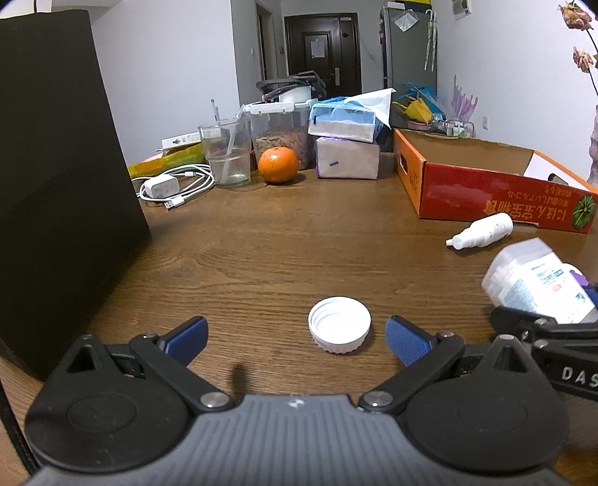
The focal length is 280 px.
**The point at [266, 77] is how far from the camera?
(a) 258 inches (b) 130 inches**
(b) 130 inches

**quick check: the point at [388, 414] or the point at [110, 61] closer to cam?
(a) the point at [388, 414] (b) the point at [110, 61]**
(a) the point at [388, 414]

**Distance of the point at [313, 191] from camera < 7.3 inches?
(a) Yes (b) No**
(b) No

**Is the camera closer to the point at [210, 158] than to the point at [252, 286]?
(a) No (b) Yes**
(a) No

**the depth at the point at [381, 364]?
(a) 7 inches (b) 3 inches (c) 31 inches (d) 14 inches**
(a) 7 inches

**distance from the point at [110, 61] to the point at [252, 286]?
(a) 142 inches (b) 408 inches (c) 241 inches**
(a) 142 inches

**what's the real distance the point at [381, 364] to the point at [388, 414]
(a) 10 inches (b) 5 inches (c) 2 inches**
(b) 5 inches

